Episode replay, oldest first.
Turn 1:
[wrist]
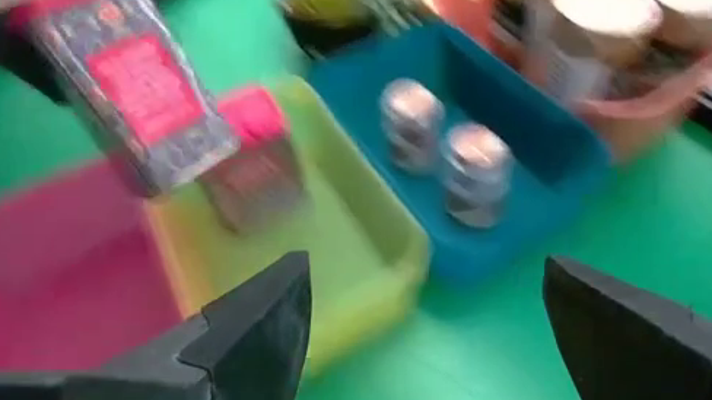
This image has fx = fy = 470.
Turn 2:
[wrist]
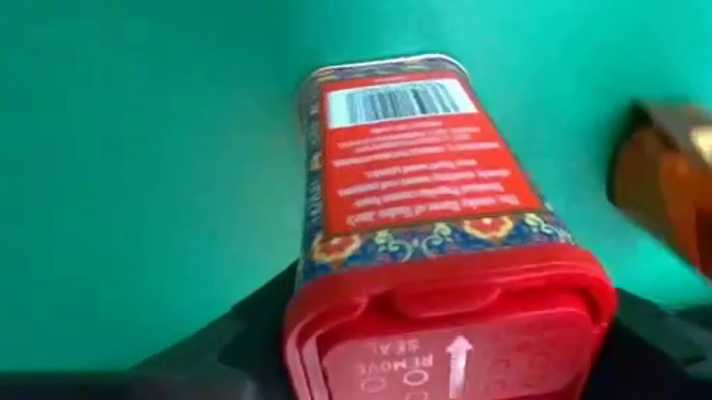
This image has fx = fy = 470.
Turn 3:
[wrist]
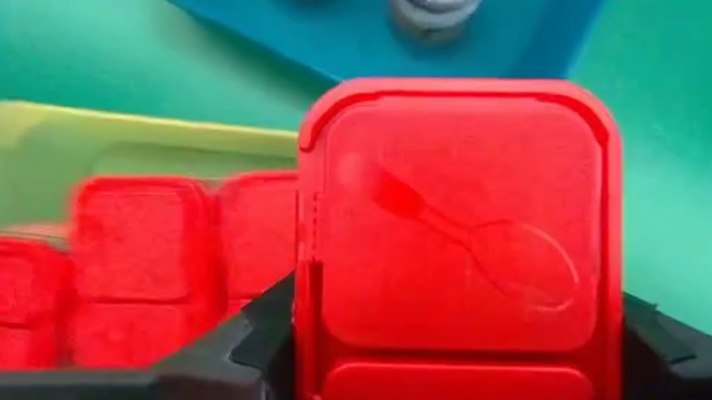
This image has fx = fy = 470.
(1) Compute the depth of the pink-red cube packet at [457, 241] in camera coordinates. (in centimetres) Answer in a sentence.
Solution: The pink-red cube packet at [457, 241] sits 6.8 cm from the camera.
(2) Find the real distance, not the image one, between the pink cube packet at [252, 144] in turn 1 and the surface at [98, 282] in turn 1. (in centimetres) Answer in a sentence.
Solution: The distance separating the pink cube packet at [252, 144] in turn 1 and the surface at [98, 282] in turn 1 is roughly 15.3 cm.
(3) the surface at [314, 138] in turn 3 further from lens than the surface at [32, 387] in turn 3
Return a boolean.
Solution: True
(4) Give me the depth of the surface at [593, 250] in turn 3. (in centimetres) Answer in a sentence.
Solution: The surface at [593, 250] in turn 3 appears at a camera distance of 6.6 cm.
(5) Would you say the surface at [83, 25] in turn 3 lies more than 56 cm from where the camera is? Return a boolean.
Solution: False
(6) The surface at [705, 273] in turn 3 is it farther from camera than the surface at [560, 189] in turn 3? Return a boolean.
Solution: True
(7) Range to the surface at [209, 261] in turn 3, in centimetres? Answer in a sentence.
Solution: The estimated depth of the surface at [209, 261] in turn 3 from the camera is 15.0 cm.
